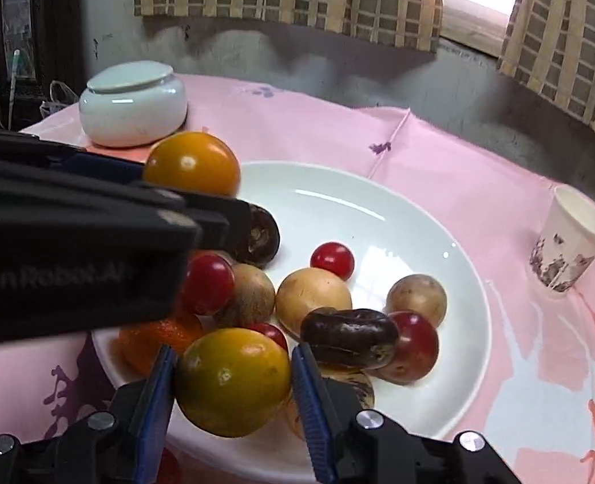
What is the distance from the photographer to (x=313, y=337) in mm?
155

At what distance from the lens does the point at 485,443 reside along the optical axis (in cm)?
6.7

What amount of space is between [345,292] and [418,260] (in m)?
0.09

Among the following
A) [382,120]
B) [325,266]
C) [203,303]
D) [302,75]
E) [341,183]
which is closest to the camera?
[203,303]

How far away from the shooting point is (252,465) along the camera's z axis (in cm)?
12.1

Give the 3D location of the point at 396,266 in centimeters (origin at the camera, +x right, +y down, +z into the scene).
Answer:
(7.6, 1.7, 26.2)

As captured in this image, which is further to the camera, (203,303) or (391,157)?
(391,157)

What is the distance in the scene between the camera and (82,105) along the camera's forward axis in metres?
0.34

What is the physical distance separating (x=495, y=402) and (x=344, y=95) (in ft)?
2.94

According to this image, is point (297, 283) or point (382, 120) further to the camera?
point (382, 120)

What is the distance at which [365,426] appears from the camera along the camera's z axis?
74 mm

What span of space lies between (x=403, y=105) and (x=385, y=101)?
50 mm

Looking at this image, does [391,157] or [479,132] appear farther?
[479,132]

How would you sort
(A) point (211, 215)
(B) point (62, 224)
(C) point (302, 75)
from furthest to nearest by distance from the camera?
(C) point (302, 75) → (A) point (211, 215) → (B) point (62, 224)

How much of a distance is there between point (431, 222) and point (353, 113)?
0.939ft

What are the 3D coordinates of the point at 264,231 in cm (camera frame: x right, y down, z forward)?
(-2.2, -0.7, 23.1)

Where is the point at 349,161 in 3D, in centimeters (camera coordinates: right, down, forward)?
(5.7, -8.7, 37.3)

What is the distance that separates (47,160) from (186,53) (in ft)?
3.70

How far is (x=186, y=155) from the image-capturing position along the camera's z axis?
0.354 ft

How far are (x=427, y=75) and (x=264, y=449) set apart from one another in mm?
918

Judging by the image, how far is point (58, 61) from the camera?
1.02 meters

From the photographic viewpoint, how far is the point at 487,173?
0.41m

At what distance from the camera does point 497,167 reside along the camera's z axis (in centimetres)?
42.7
